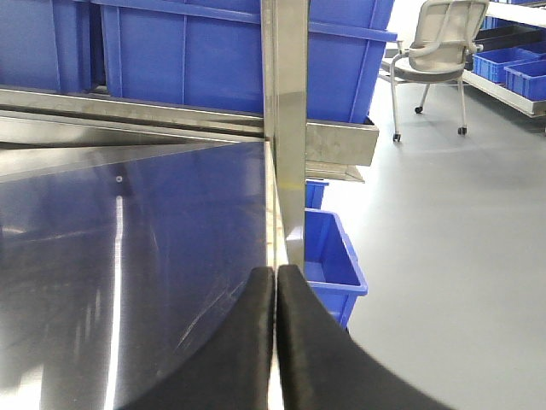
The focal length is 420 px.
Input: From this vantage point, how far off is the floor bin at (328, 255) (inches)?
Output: 49.9 inches
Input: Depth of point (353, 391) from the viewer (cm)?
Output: 6.1 centimeters
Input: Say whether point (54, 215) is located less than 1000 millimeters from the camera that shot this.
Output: Yes
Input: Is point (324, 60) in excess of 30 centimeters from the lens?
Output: Yes
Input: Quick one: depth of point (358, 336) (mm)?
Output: 1340 millimeters
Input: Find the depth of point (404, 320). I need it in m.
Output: 1.387 meters
